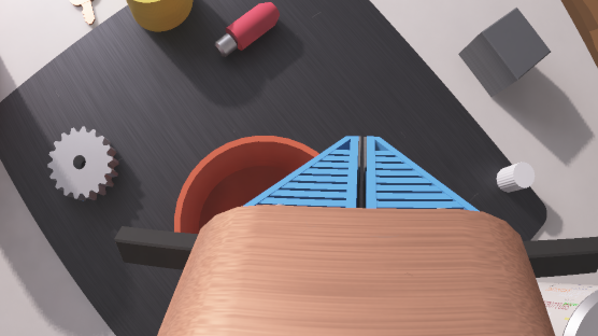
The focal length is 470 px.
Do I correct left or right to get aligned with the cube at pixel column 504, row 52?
right
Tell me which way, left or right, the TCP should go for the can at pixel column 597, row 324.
right
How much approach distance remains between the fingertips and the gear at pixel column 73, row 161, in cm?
9 cm
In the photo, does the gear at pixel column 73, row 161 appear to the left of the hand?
yep
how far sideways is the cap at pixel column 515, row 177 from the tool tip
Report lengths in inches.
right: 4 in
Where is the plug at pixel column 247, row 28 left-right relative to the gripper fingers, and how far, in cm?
left: 8 cm
